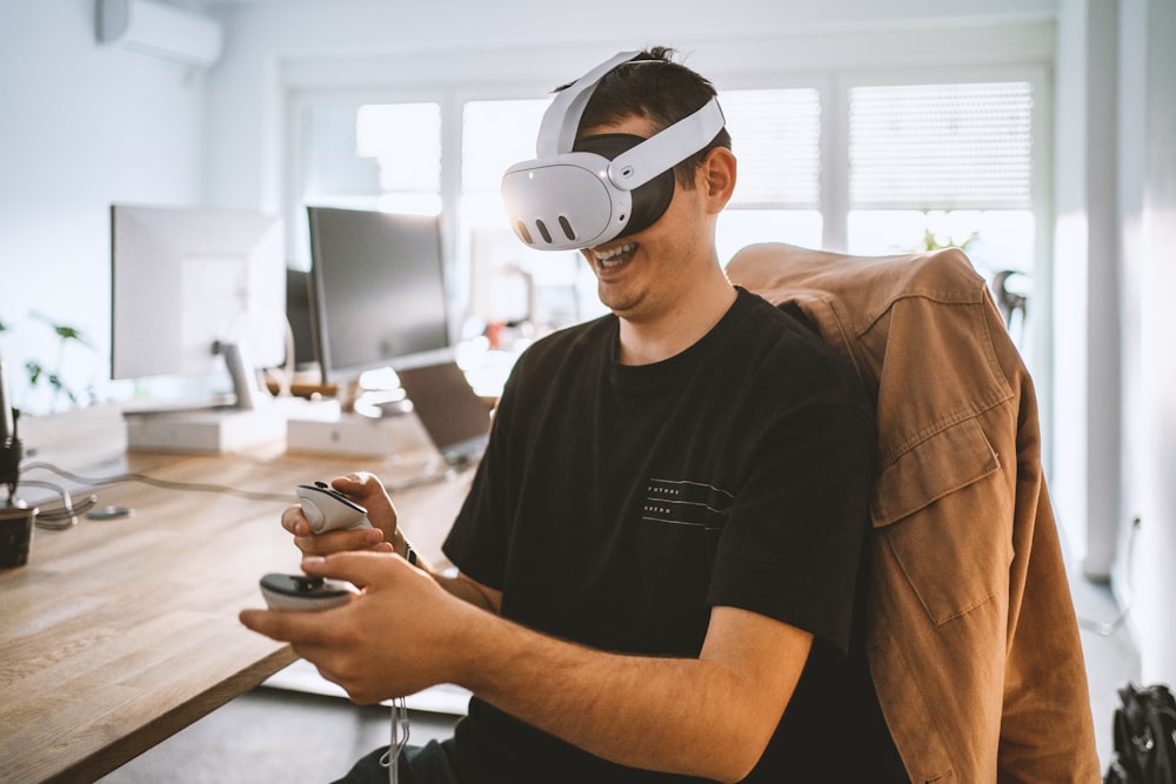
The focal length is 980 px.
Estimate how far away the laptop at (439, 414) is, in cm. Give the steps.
Opposite edges: (419, 366), (474, 461)
Actual span ≈ 27.8 cm
Span in the image = √((474 - 419)² + (461 - 366)²) = 110 px
Depth = focal length × actual span / span in the image = 980 × 27.8 / 110 = 247.7 cm
